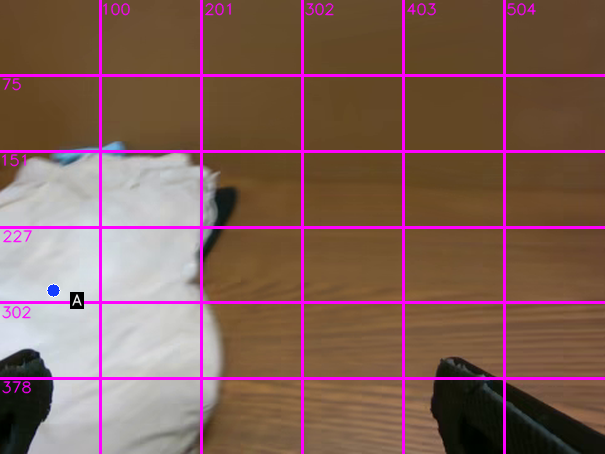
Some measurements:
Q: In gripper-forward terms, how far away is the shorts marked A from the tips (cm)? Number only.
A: 20.6
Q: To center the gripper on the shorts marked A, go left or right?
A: left
